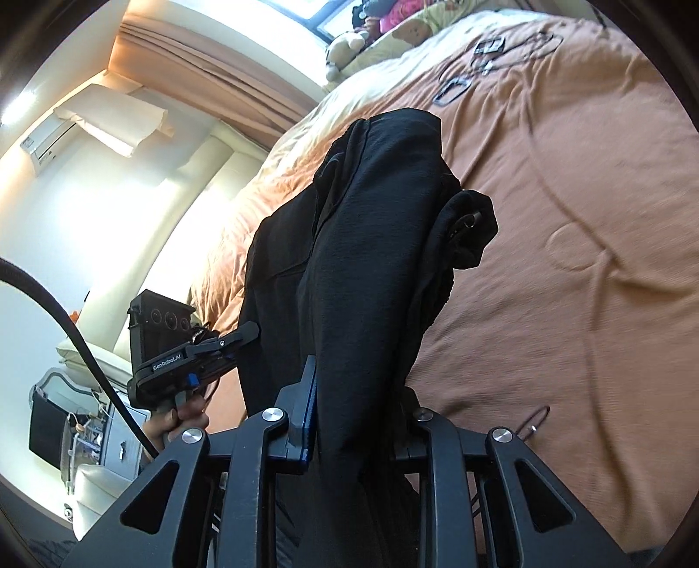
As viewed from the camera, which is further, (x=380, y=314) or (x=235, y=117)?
(x=235, y=117)

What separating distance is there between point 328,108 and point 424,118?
3.229 ft

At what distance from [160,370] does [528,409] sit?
25.4cm

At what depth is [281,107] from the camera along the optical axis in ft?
4.318

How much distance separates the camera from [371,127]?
107mm

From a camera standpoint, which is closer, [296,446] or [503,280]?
[296,446]

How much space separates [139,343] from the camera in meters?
0.207

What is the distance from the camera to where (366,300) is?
0.081 m

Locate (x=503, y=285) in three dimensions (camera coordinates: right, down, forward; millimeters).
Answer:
(97, -6, 152)

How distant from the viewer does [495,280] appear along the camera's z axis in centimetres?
15.7

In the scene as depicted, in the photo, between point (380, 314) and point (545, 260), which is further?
point (545, 260)

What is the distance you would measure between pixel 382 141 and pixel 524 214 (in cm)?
13.0

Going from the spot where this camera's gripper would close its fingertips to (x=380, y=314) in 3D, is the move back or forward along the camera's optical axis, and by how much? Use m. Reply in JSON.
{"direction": "back", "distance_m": 0.051}

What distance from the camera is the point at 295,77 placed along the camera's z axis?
49.00 inches

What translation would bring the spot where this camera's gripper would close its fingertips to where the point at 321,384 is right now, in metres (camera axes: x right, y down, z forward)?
(-0.008, -0.010, -0.049)

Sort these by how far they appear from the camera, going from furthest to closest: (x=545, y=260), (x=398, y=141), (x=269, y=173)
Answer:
(x=269, y=173)
(x=545, y=260)
(x=398, y=141)

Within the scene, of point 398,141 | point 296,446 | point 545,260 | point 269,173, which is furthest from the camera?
point 269,173

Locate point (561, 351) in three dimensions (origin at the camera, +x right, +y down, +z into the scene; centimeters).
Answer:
(11.3, 3.0, 11.1)

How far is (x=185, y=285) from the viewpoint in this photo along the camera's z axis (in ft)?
3.060

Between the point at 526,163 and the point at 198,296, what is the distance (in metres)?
0.983

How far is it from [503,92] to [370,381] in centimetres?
31.4

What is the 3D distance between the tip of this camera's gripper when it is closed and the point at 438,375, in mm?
69

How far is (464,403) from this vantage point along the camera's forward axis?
0.467ft

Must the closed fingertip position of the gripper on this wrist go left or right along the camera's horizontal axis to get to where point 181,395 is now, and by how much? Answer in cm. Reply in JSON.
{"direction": "left", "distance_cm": 14.6}

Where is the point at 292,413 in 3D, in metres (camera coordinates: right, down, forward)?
(-0.017, 0.037, 0.080)

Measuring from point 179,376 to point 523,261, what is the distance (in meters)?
0.265

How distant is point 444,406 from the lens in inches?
5.93
